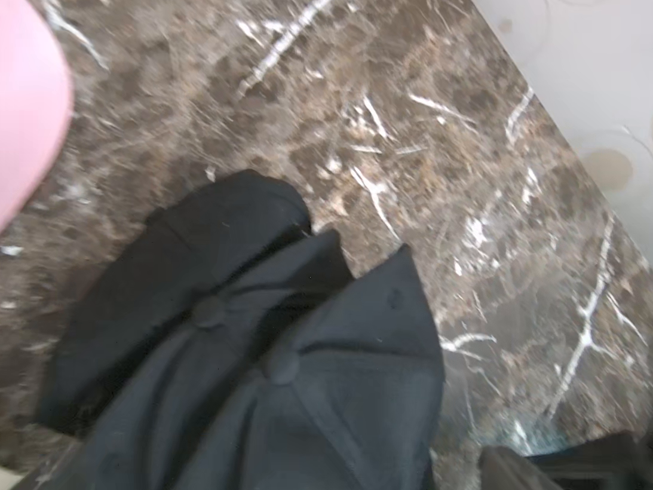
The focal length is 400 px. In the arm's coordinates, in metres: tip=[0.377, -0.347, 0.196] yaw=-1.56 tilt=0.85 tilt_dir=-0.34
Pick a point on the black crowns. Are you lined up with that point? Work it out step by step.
Black crowns: pixel (260, 377)
Where the gripper would land if lowered vertically: (213, 427)
Error right in the image ~ 0.018 m
Error up in the image ~ 0.018 m
Image right, in the arm's axes = (cos(yaw), sin(yaw)) = (cos(-1.56), sin(-1.56)) = (0.011, -1.000)
Image up, in the arm's axes = (-sin(yaw), cos(yaw)) = (1.000, 0.011)
Move = error right * image right + error up * image up = 0.018 * (0.011, -1.000) + 0.018 * (1.000, 0.011) = (0.018, -0.018) m
New position = tip + move = (0.377, -0.347) + (0.018, -0.018) = (0.395, -0.365) m
Distance to move = sqrt(0.018**2 + (-0.018)**2) = 0.025 m
Lined up (within 0.02 m)? 0.025 >= 0.02, so no
